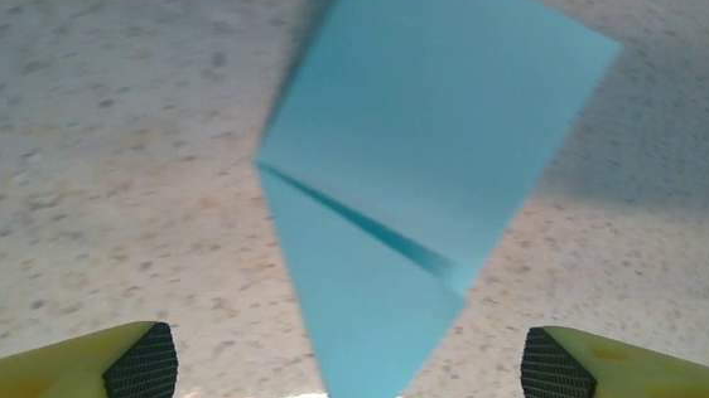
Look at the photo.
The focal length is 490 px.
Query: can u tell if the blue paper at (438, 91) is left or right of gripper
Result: right
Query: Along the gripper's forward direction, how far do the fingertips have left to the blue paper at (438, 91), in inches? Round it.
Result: 4
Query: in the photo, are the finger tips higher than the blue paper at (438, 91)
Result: no
